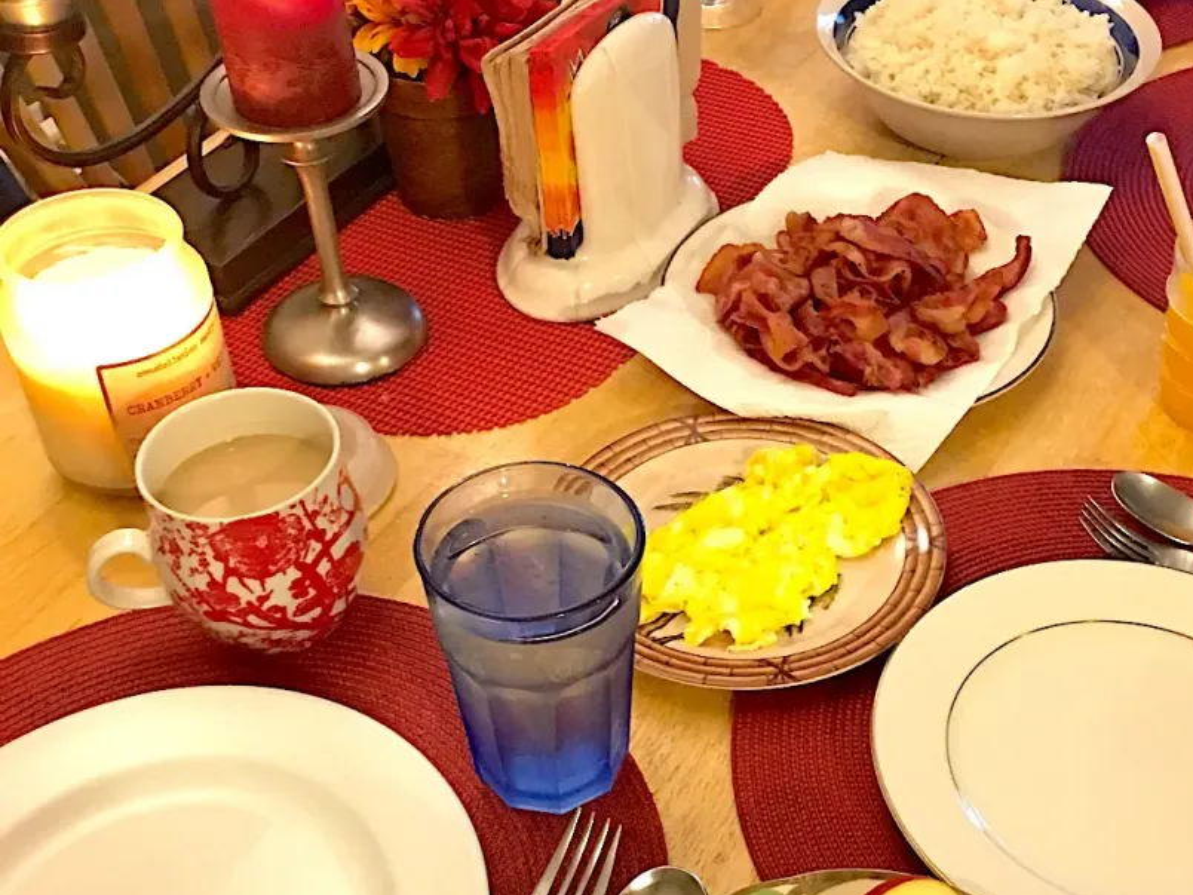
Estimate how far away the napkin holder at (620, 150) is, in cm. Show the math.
Edge pixels: (665, 16), (535, 320)
Real size ~ 27.1 cm
Size in pixels = sqrt((665 - 535)**2 + (320 - 16)**2) = 331 px
Focal length ~ 1400 px
Distance from the camera = focal length * real size / size in pixels = 1400 * 27.1 / 331 = 114.6 cm
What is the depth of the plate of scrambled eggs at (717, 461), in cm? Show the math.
Edge pixels: (585, 463), (939, 589)
Real size ~ 25.0 cm
Size in pixels = sqrt((939 - 585)**2 + (589 - 463)**2) = 376 px
Distance from the camera = focal length * real size / size in pixels = 1400 * 25.0 / 376 = 93.1 cm
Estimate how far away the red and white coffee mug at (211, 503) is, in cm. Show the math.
Edge pixels: (90, 549), (364, 547)
Real size ~ 16.3 cm
Size in pixels = sqrt((364 - 90)**2 + (549 - 547)**2) = 274 px
Distance from the camera = focal length * real size / size in pixels = 1400 * 16.3 / 274 = 83.3 cm
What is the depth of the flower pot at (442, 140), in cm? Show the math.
Edge pixels: (421, 82), (421, 217)
Real size ~ 11.6 cm
Size in pixels = 217 - 82 = 135 px
Distance from the camera = focal length * real size / size in pixels = 1400 * 11.6 / 135 = 120.3 cm
